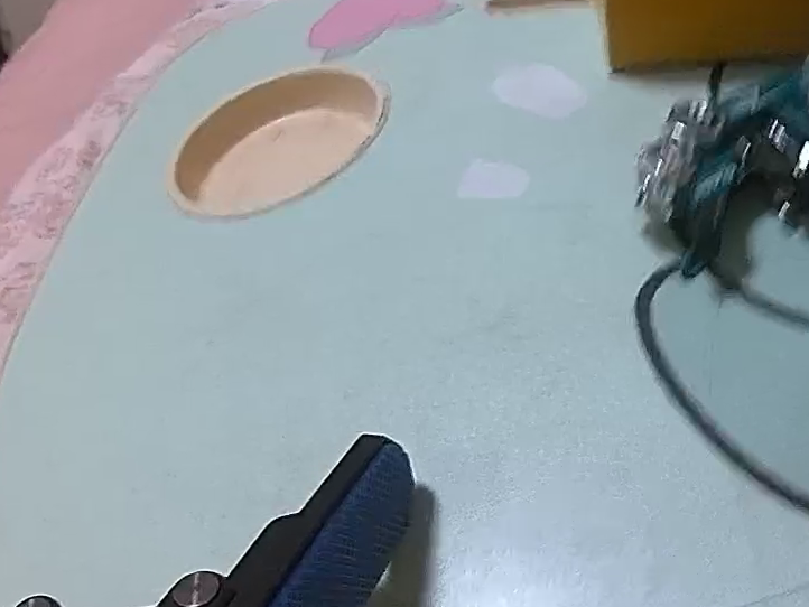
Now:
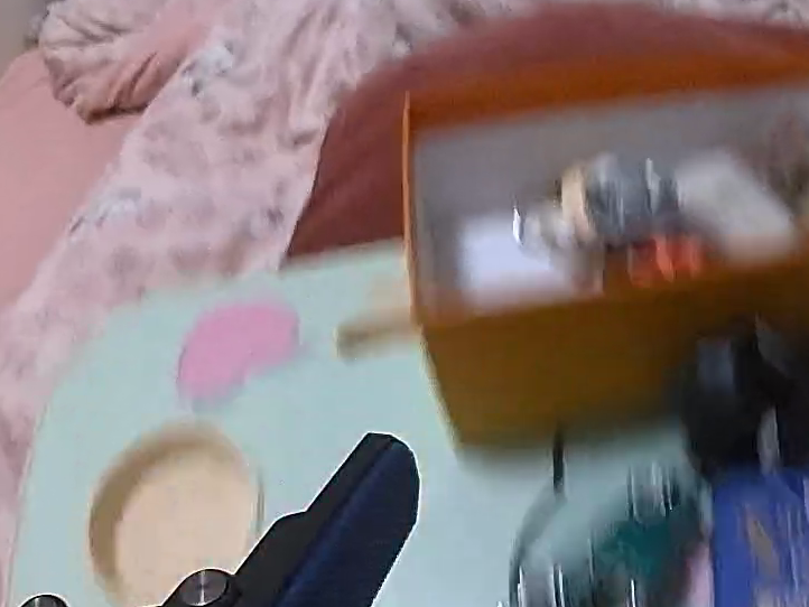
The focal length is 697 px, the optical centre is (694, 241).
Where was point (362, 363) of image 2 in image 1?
[514, 17]
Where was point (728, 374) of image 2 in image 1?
out of view
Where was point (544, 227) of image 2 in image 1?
out of view
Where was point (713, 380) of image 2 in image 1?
out of view
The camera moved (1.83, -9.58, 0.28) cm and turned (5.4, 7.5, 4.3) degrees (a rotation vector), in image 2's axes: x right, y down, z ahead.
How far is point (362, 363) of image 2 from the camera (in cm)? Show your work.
Match in image 1: (514, 17)
Lens distortion: too large to triangulate
Depth by eye ~ 23.1 cm
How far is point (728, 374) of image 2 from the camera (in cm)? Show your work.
Match in image 1: out of view, so can't triangulate
Depth by eye ~ 18.7 cm
